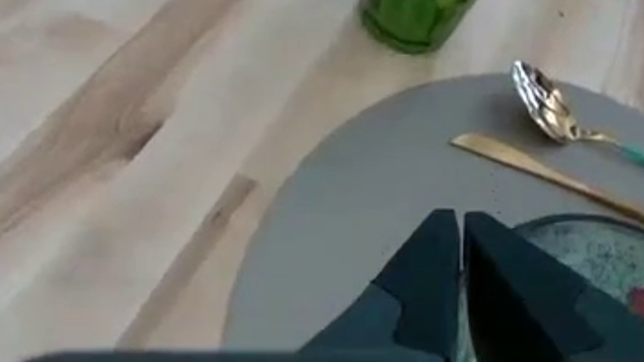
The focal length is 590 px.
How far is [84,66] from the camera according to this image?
0.322m

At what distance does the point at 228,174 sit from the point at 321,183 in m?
0.047

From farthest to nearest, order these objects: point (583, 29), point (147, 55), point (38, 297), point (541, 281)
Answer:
point (583, 29) > point (147, 55) > point (38, 297) > point (541, 281)

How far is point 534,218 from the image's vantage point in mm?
330

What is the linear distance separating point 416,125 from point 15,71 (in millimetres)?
211

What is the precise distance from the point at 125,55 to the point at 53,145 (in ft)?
0.209

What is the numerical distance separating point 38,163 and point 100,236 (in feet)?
0.153

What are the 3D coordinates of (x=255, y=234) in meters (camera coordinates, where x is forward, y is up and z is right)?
(0.295, -0.025, -0.030)

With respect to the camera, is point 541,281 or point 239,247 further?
point 239,247

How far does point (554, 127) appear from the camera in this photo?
352 mm

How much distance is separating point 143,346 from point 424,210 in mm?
150

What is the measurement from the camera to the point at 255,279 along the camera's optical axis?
0.936 feet

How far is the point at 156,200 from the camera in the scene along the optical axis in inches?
11.59

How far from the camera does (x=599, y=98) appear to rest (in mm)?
388

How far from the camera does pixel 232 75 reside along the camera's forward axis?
1.108 ft

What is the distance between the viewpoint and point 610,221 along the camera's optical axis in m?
0.338

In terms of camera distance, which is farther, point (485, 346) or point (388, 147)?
point (388, 147)

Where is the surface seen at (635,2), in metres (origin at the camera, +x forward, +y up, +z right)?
(0.454, 0.151, 0.266)

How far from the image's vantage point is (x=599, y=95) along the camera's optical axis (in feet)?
1.276

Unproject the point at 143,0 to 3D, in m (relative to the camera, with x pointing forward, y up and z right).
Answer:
(0.350, 0.104, -0.101)

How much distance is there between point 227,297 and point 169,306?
0.024 meters

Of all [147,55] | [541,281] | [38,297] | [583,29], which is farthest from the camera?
[583,29]

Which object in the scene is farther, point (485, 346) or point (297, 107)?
point (297, 107)
